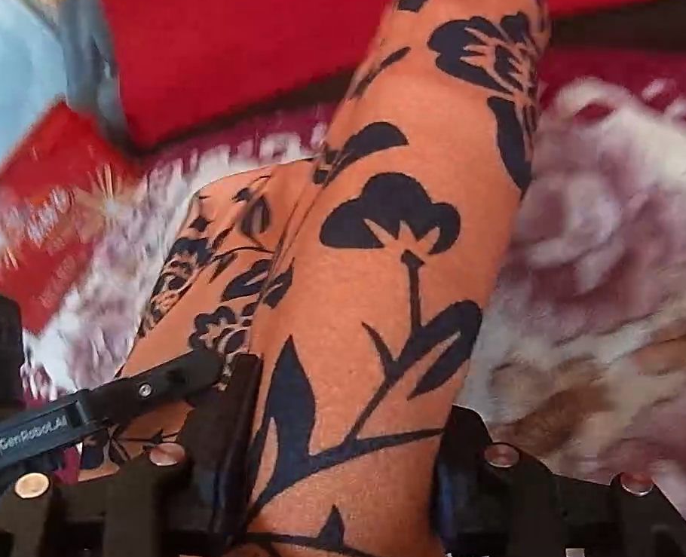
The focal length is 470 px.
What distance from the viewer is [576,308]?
0.705 ft

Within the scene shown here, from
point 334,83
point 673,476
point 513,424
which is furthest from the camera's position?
point 334,83

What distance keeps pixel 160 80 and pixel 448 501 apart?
67.8 centimetres

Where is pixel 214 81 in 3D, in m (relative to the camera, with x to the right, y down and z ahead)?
(-0.169, -0.257, 0.556)

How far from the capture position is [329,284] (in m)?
0.093

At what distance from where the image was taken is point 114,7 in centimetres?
56.0

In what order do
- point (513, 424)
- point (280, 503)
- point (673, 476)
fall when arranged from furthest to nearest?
point (513, 424), point (673, 476), point (280, 503)

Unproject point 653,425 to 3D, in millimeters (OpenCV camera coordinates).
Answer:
(136, 67, 164)

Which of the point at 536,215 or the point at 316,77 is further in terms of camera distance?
the point at 316,77

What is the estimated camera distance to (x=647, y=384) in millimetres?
176

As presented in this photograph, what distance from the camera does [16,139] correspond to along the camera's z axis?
0.951 metres

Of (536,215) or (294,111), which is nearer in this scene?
(536,215)

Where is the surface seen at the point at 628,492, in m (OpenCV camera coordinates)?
(0.051, 0.040, 0.066)

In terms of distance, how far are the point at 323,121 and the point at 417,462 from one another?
16.92 inches

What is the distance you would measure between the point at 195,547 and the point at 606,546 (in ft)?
0.234

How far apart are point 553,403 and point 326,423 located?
6.18 inches

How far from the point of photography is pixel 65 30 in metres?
0.794

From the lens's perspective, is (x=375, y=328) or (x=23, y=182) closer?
(x=375, y=328)

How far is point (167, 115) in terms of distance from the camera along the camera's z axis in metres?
0.627

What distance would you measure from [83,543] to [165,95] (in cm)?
66.8

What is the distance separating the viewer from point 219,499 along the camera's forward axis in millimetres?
72

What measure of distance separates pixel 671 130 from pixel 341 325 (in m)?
0.284

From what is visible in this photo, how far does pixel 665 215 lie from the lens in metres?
0.214
